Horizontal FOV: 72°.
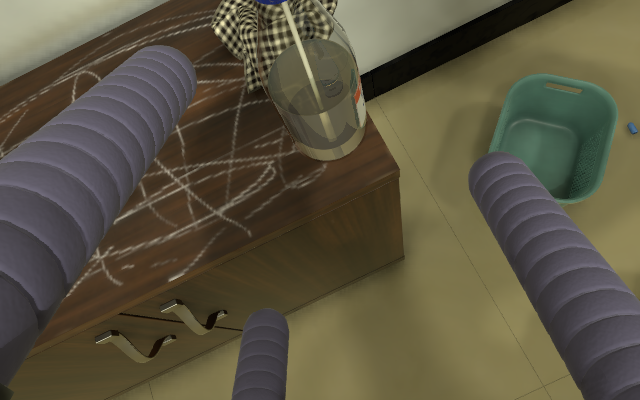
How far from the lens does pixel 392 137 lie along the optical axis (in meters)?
0.847

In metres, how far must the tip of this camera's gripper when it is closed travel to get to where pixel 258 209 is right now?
0.269

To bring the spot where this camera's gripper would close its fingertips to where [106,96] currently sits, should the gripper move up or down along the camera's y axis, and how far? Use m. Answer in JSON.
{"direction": "up", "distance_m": 0.018}

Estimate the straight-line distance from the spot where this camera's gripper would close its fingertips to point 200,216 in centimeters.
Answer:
29.4

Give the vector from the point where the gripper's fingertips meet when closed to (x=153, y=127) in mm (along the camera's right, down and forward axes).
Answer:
(-28, -13, -59)

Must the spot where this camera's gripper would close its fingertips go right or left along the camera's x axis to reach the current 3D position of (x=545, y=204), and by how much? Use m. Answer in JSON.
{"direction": "right", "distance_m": 0.055}

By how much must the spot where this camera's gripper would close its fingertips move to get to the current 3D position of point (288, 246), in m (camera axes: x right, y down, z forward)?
(-0.030, 0.048, 0.310)

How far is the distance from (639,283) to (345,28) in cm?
60.5

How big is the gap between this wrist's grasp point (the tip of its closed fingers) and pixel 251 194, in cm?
27.6

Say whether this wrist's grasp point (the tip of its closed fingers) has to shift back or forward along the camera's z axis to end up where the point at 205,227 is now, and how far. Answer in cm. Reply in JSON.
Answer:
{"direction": "forward", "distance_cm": 26.8}

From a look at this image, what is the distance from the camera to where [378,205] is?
0.455 meters

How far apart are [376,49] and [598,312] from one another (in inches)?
29.35

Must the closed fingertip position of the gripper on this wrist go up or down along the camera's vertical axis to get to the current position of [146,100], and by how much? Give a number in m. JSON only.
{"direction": "up", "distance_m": 0.018}

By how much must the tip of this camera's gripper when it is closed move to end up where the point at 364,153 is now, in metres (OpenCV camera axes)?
(0.043, -0.042, 0.261)

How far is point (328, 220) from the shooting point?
43.3cm

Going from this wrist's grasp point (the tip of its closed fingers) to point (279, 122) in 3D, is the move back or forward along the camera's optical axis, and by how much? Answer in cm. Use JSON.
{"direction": "forward", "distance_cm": 28.9}

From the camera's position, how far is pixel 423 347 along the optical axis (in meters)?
0.717

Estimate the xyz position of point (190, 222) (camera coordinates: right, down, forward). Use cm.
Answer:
(-12.1, 2.1, 41.3)

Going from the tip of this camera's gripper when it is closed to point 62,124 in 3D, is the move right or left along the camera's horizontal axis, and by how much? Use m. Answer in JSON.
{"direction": "left", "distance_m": 0.036}

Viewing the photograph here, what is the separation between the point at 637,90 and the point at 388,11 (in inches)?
18.74
